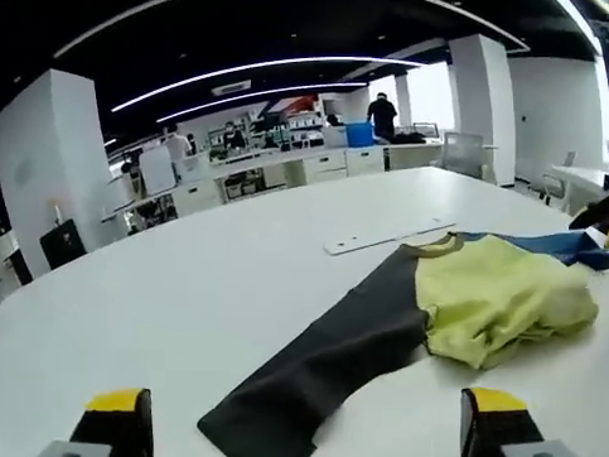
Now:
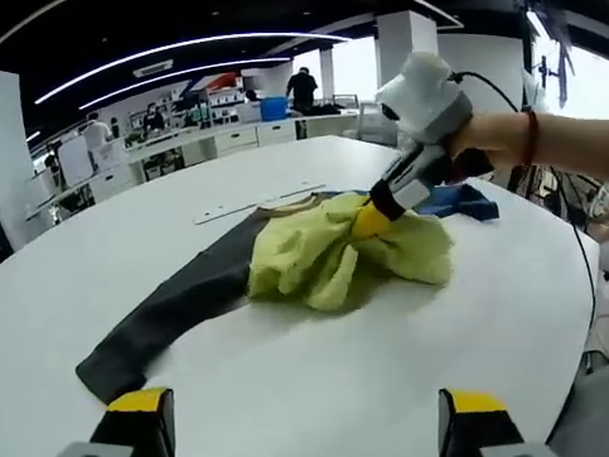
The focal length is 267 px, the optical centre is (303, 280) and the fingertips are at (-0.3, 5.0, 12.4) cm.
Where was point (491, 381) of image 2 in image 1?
[593, 438]
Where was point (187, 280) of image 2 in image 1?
[354, 326]
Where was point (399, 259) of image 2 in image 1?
[557, 311]
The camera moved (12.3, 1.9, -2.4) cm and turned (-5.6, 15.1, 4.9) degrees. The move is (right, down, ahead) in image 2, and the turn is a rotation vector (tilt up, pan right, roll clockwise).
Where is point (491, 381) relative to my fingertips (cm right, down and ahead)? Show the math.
Match in image 1: (593, 438)
Lens distortion: too large to triangulate
Estimated depth ≈ 18.7 cm
Right of the camera ≈ 17.3 cm
Down from the camera ≈ 9.3 cm
Offset = (right, down, depth) - fingertips = (17.3, 9.3, 18.7) - (-0.3, 5.0, 12.4) = (17.6, 4.3, 6.3) cm
Between the fingers? no
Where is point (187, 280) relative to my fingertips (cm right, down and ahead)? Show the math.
Match in image 1: (354, 326)
Lens distortion: too large to triangulate
Estimated depth ≈ 32.9 cm
Right of the camera ≈ -15.3 cm
Down from the camera ≈ 0.0 cm
Offset = (right, down, depth) - fingertips = (-15.3, 0.0, 32.9) - (-0.3, 5.0, 12.4) = (-15.0, -5.0, 20.5) cm
Between the fingers? no
